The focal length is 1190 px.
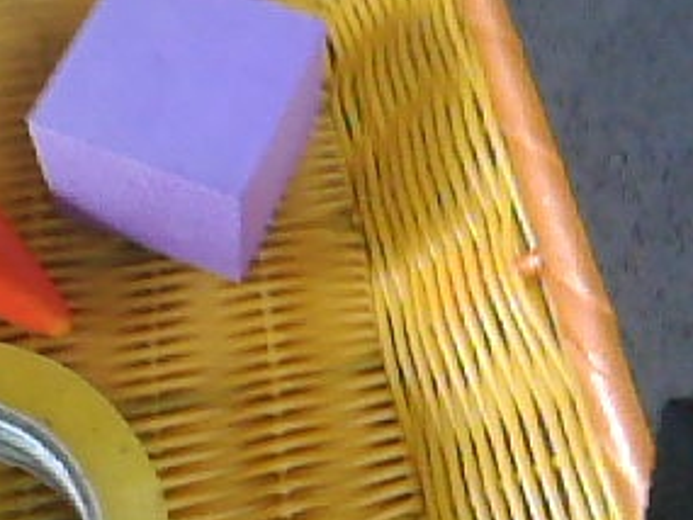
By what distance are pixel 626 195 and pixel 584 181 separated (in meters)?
0.013

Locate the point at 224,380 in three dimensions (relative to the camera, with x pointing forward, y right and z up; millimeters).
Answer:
(338, -34, -34)

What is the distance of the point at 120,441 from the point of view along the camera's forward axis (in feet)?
0.950

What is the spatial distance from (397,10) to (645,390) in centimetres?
13.3

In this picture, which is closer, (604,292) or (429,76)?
(604,292)

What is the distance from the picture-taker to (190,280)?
1.143 ft

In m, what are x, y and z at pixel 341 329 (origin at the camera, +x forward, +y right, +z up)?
(0.350, -0.002, -0.020)

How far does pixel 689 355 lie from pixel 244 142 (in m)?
0.154

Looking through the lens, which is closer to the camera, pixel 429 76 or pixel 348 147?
pixel 429 76

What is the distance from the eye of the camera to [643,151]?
0.393m

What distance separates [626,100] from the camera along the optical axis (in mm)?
400

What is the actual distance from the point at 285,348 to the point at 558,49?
143mm

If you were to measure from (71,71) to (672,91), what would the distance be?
8.08 inches

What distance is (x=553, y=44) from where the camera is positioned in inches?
15.96

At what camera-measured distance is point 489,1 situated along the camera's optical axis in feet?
1.093

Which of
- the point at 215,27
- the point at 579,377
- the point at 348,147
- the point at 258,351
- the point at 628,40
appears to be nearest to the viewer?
the point at 579,377

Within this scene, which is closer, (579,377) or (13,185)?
(579,377)

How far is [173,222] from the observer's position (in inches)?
12.69

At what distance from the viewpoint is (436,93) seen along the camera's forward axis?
343mm

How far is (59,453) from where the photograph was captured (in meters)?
0.283

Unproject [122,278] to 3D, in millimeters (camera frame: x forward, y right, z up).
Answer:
(345, -65, -5)

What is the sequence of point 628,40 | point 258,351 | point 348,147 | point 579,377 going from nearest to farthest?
point 579,377 < point 258,351 < point 348,147 < point 628,40

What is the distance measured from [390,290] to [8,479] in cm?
11.9
